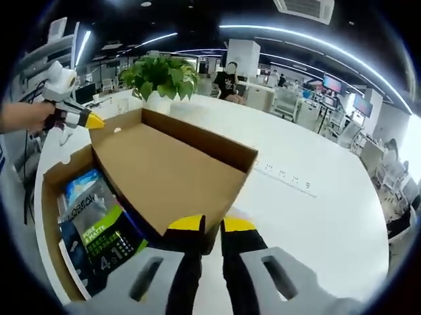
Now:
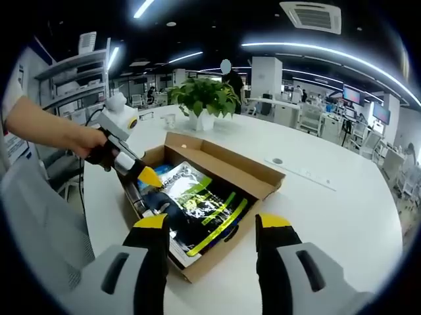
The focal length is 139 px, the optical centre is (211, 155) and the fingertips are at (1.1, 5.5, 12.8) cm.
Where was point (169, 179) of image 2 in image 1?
[82, 203]
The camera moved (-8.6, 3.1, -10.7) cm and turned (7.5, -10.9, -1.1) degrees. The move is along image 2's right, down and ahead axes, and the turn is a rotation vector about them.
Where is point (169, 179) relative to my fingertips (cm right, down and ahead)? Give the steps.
Same point in image 1: (82, 203)
Lens distortion: too large to triangulate
Estimated depth ~ 25.4 cm
Right of the camera ~ -7.9 cm
Down from the camera ~ 4.6 cm
Offset = (right, down, depth) - fingertips = (-7.9, 4.6, 25.4) - (1.1, 5.5, 12.8) = (-9.0, -0.9, 12.6) cm
Would closing now pinch that exact spot? no
